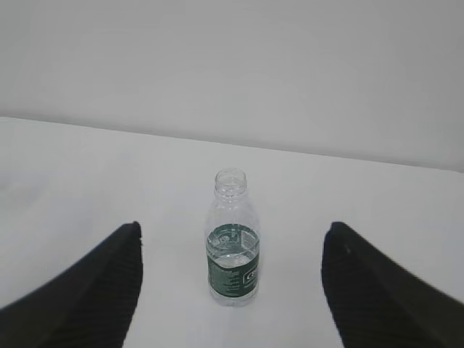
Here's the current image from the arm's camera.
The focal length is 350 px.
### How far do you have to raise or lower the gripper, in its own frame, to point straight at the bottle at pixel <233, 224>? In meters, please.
down by 0.127m

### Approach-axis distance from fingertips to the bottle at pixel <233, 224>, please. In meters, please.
0.191m

